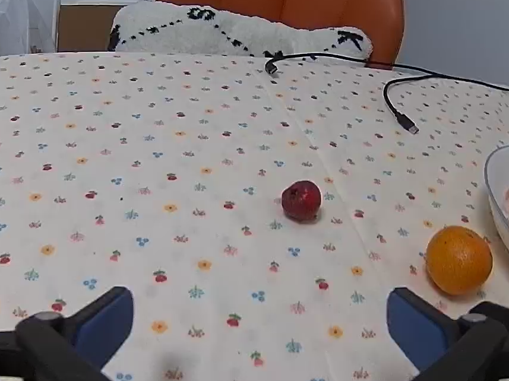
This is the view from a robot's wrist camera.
Question: How wide is the small dark red fruit at (x=301, y=200), for grasping purposes? No need to be exact. Say it as you would aloud.
Answer: Twenty-five millimetres.

